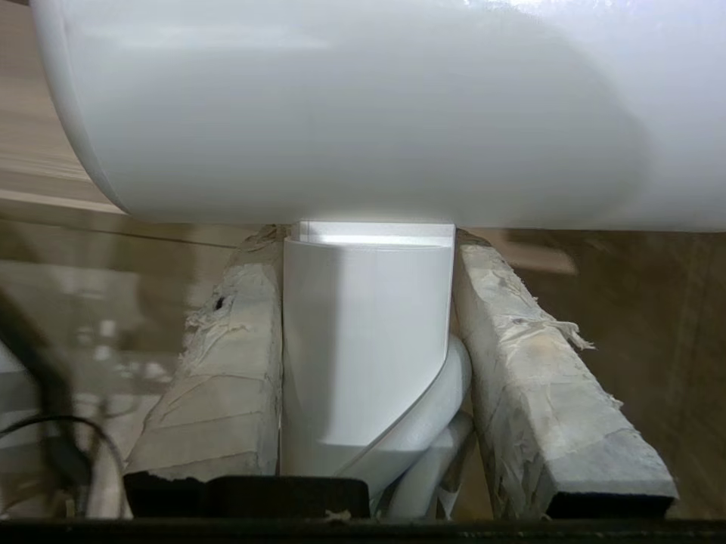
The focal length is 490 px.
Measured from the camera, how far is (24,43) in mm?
461

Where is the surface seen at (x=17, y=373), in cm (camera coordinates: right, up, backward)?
(-39.3, -11.6, -52.8)

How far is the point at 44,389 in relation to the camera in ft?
1.867

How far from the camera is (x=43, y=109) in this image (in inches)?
18.67

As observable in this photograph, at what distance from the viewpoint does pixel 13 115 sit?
0.465 m

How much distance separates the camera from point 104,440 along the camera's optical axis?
23.21 inches

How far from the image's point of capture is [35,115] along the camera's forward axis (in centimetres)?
47.2

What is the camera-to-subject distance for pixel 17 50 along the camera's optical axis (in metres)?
0.459

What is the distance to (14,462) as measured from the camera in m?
0.525
